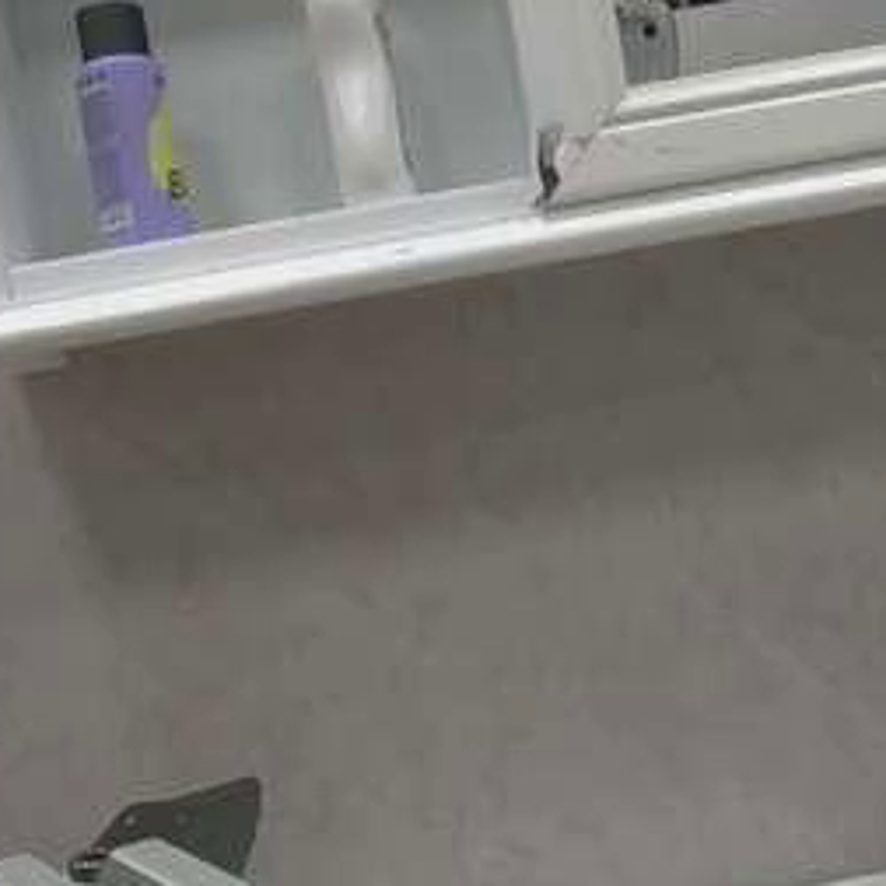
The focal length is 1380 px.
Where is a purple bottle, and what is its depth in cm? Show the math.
Pixel: (124, 82)
Edge pixels: (110, 5), (149, 240)
Apparent span = sqrt((149 - 110)^2 + (240 - 5)^2) = 238 px
Real span ≈ 11.5 cm
Depth = focal length * real span / apparent span = 1380 * 11.5 / 238 = 66.7 cm
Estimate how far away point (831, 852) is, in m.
0.781
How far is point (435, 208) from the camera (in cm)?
65.9
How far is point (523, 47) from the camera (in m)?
0.641
